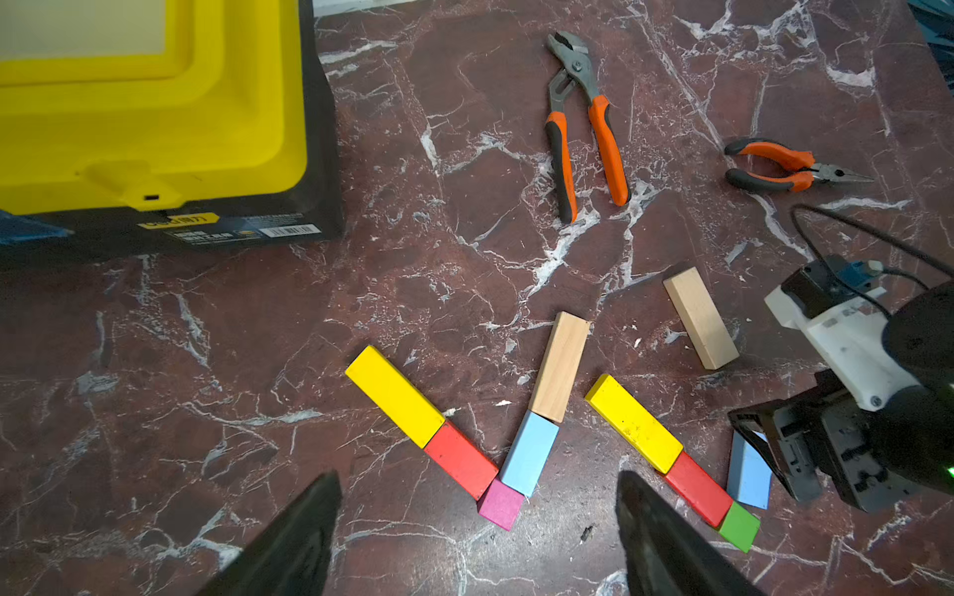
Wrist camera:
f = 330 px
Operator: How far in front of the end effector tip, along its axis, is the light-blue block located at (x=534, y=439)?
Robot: 145 millimetres.
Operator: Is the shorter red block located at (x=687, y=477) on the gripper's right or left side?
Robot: Right.
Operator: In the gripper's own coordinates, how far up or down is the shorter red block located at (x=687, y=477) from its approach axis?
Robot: Down: 181 millimetres.
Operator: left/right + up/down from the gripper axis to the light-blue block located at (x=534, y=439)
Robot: Right: 51 millimetres, then down: 147 millimetres.
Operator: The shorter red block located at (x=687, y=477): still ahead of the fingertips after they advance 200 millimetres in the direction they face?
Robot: No.
